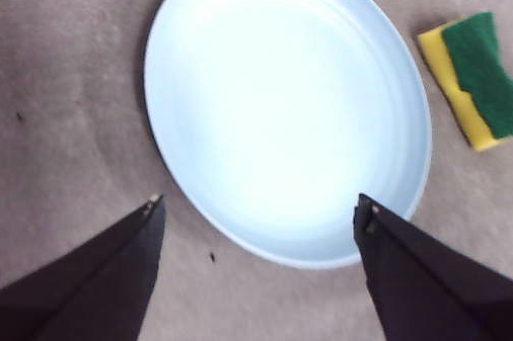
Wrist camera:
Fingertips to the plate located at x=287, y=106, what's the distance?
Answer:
17.8cm
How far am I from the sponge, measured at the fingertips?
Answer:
30.2cm
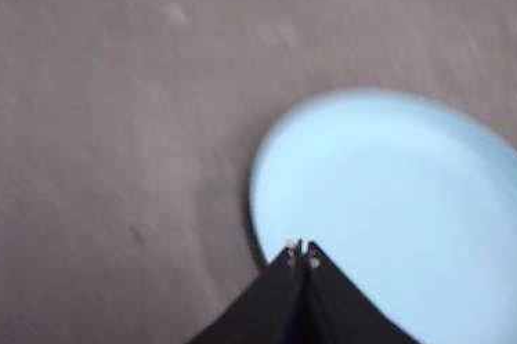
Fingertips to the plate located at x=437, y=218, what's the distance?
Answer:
27.4cm
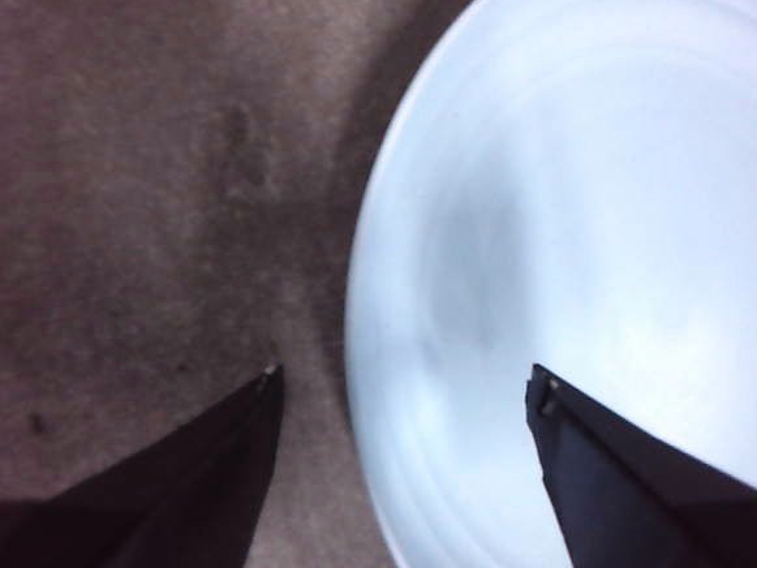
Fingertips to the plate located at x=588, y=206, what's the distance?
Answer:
7.4cm
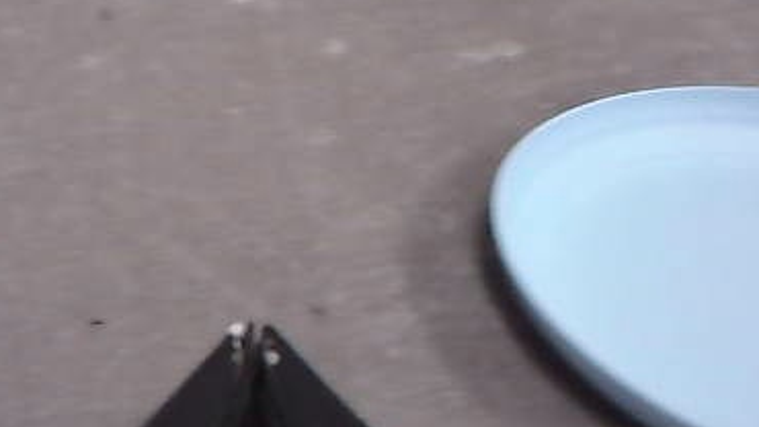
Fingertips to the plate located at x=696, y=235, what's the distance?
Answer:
25.5cm
